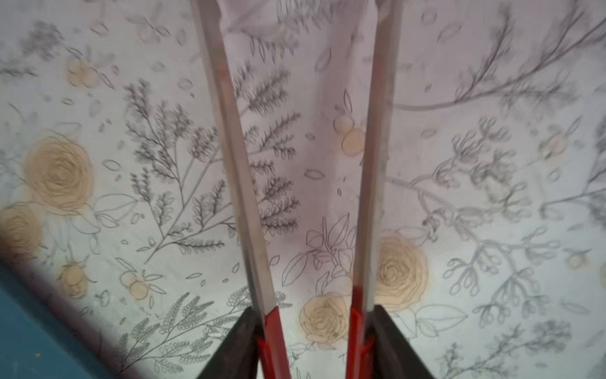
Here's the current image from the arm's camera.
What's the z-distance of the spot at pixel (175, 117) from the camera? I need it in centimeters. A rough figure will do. 12 centimetres
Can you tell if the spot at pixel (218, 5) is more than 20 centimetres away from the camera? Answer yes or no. no
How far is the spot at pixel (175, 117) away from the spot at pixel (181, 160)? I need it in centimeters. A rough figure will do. 2 centimetres
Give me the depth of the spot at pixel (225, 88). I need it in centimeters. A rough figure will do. 11 centimetres
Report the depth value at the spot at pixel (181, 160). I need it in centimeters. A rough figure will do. 12 centimetres
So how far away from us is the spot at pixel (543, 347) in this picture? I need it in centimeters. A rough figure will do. 11 centimetres
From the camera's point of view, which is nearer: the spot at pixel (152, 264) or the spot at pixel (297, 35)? the spot at pixel (297, 35)
